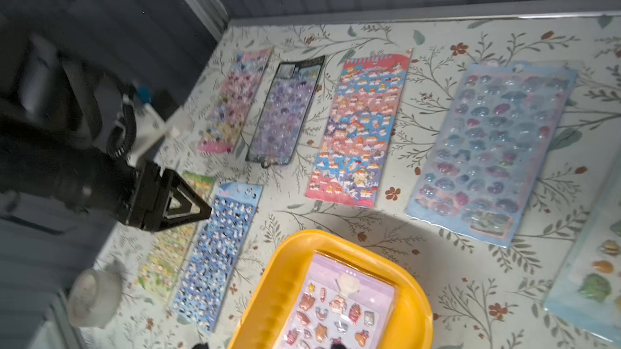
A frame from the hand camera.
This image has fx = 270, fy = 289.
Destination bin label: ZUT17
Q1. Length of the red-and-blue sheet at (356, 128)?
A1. 21.9 cm

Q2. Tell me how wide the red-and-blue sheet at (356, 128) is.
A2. 9.5 cm

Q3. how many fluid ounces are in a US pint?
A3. There are 16 US fluid ounces in a US pint.

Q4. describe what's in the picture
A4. A black gripper is over a floral-patterned table with several colourful sticker sheets laid out and a yellow tray holding another one.

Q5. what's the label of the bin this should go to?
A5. It should go to the bin labelled ZUT17.

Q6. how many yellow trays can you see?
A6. There is one yellow tray.

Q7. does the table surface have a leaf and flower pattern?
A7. Yes, it does.

